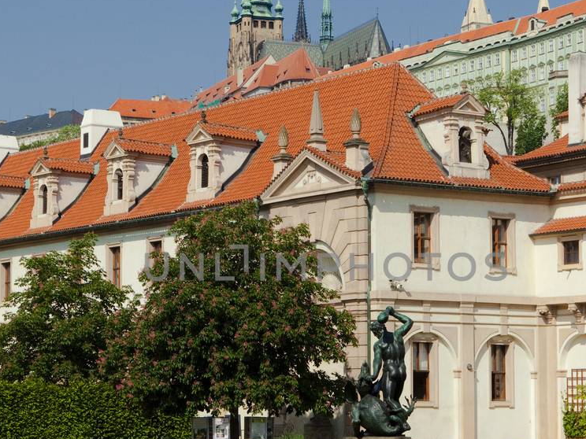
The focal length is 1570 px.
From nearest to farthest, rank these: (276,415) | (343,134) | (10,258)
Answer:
(276,415) < (343,134) < (10,258)

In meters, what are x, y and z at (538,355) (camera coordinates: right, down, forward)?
(8.69, 4.84, 55.20)

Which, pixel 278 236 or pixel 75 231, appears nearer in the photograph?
pixel 278 236

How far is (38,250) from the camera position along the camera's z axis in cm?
6696

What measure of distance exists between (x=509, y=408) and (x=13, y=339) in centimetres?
1775

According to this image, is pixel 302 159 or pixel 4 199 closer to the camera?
pixel 302 159

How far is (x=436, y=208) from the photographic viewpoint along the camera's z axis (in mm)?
53292

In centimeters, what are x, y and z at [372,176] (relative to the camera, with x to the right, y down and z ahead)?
(260, -141, 5152)

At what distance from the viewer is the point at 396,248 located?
52.1m

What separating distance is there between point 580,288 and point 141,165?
1896 centimetres

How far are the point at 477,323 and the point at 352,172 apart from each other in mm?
7103

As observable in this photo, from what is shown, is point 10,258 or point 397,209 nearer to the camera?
point 397,209

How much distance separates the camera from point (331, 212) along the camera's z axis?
52.7 metres

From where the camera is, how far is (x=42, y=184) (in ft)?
222

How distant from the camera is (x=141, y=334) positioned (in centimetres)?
4742

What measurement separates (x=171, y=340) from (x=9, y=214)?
1058 inches

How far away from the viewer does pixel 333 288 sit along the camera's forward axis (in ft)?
173

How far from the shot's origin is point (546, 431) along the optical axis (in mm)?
54591

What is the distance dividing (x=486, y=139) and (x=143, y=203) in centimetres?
1421

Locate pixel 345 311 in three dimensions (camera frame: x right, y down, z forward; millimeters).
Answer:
(1648, 2912, 49197)

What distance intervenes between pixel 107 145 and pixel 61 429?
73.4 feet

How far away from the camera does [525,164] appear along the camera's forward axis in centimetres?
6754

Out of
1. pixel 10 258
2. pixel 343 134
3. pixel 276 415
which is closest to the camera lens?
pixel 276 415
